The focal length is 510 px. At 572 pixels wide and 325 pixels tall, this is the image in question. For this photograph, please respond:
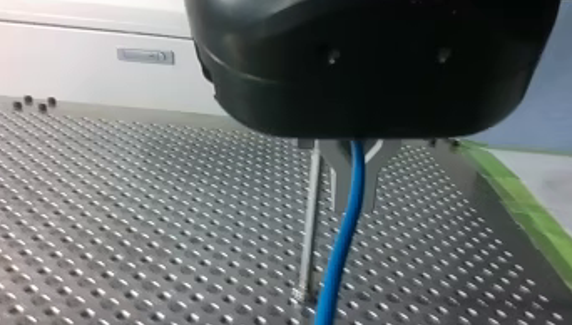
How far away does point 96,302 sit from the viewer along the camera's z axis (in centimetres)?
31.1

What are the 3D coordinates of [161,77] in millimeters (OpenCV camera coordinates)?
(-272, -184, 1140)

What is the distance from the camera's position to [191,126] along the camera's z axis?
2.114 ft

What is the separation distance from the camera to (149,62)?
1.130m

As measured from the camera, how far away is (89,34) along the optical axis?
3.642 ft

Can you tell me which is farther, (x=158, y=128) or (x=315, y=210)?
(x=158, y=128)

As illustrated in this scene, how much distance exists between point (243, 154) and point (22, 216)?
233 mm

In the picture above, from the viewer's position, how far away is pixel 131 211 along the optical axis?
423 millimetres

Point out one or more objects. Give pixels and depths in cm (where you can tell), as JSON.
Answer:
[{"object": "thin post", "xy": [310, 218], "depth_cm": 31.2}, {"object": "perforated table", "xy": [121, 218], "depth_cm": 40.9}, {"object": "blue cable", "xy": [338, 250]}]

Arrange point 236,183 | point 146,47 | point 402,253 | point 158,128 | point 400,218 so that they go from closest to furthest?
point 402,253 → point 400,218 → point 236,183 → point 158,128 → point 146,47

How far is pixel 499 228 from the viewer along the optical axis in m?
0.450

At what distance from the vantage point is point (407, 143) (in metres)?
0.662

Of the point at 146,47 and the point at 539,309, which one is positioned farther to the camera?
the point at 146,47

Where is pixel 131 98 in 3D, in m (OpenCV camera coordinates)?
(-0.341, -0.142, 1.153)

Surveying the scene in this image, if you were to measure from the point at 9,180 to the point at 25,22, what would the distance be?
780 mm

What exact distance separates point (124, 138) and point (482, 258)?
40.0cm

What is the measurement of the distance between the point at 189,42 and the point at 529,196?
80.7 centimetres

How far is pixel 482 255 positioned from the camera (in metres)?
0.403
